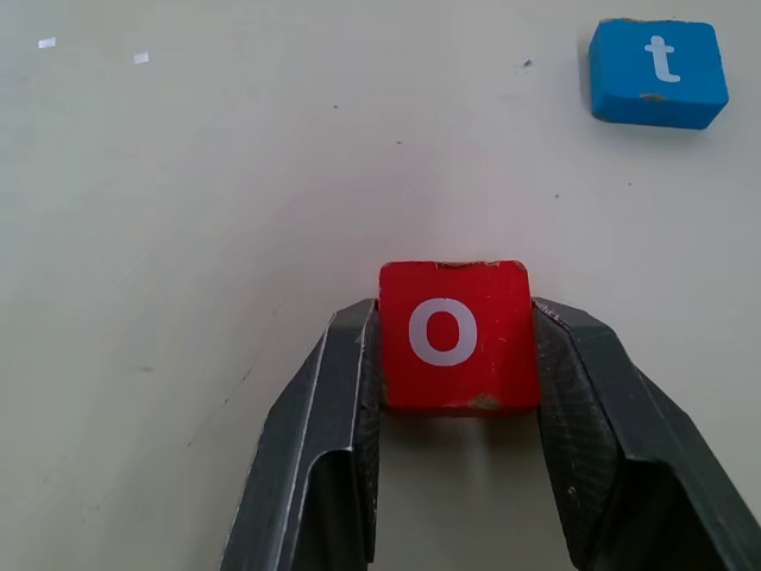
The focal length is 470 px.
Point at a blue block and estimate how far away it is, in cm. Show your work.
Location: (656, 71)
Edge pixels: (592, 72), (723, 75)
Apparent size = √((723 - 592)² + (75 - 72)²) = 131 px
Actual size ≈ 3.2 cm
Distance from the camera = focal length × actual size / apparent size = 470 × 3.2 / 131 = 11.5 cm
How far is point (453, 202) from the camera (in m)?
0.118
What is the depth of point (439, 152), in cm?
12.6
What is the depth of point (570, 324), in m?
0.081
